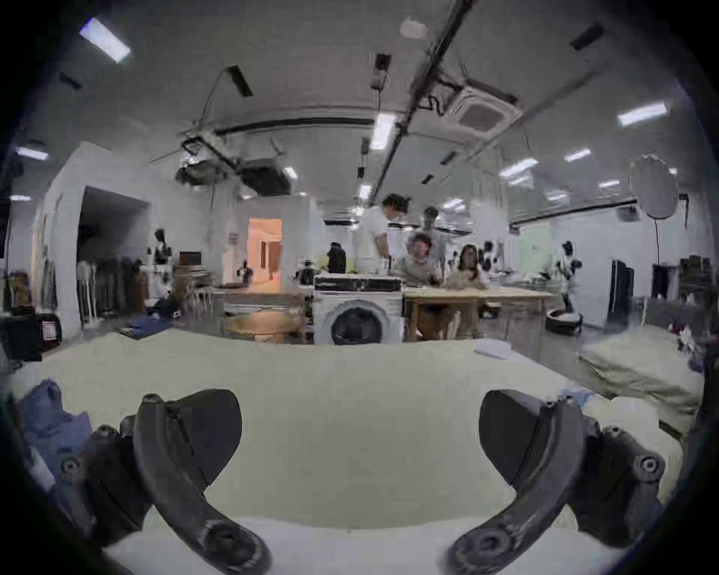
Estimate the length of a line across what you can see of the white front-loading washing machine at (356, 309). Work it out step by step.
True size: about 58.4 cm
Edges: (312, 309), (402, 309)
Size in pixels = 402 - 312 = 90 px
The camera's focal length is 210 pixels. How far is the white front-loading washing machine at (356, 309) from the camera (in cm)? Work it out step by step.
Distance = focal length * true size / size in pixels = 210 * 58.4 / 90 = 136.3 cm
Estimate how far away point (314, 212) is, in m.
6.575
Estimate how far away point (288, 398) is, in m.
0.480
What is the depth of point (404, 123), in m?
3.158
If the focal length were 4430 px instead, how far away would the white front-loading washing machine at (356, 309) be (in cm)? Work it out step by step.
Distance = focal length * true size / size in pixels = 4430 * 58.4 / 90 = 2874.6 cm
